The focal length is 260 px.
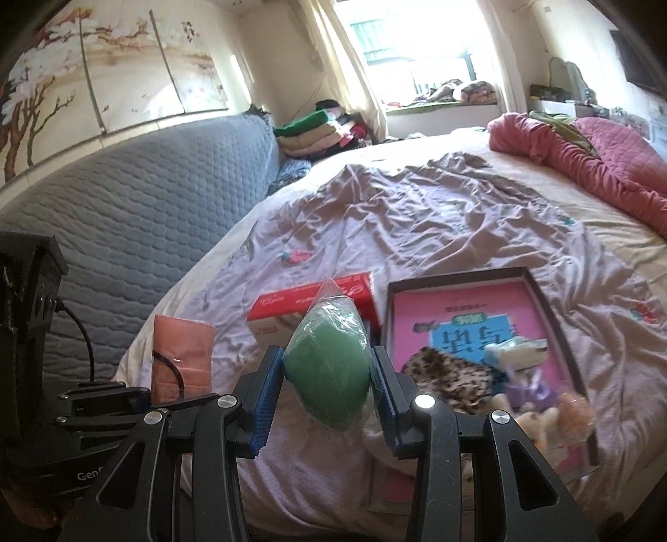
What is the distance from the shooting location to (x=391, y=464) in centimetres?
17.8

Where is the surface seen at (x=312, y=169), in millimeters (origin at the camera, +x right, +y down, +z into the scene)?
(-103, -731, 1514)

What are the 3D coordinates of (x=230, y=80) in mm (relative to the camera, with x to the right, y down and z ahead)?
(-826, -1724, 1532)

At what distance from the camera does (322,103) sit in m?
2.246

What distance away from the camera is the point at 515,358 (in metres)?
0.179

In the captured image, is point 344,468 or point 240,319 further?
point 240,319

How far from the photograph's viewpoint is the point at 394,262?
1.560ft

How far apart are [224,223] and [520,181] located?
1.115 meters

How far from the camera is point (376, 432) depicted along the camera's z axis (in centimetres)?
19.2

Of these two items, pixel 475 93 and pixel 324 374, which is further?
pixel 475 93

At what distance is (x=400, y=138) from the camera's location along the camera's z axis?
2.321 m

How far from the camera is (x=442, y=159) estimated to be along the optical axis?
2.538 feet

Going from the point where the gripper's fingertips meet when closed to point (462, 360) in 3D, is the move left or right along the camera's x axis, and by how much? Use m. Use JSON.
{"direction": "right", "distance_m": 0.123}

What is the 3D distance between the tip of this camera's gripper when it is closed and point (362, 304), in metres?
0.178

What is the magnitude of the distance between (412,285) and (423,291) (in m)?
0.020

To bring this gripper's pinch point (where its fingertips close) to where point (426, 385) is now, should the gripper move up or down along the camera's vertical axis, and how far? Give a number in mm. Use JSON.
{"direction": "down", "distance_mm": 46}

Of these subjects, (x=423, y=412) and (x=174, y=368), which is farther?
(x=174, y=368)

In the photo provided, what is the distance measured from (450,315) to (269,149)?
1.607m

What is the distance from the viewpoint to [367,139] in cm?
225.5

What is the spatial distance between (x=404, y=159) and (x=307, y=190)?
483mm

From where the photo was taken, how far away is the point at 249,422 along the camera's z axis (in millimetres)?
69

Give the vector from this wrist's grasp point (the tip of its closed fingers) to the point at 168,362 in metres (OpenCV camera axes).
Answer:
(-0.100, 0.011, 0.003)

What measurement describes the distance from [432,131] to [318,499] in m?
3.131

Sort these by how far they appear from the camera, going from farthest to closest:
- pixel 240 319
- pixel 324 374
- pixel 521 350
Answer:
pixel 240 319, pixel 521 350, pixel 324 374

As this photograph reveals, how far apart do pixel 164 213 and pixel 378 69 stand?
3338mm

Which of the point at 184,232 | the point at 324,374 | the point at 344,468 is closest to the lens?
the point at 324,374

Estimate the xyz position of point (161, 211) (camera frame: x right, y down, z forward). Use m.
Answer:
(-0.576, -0.255, 0.727)
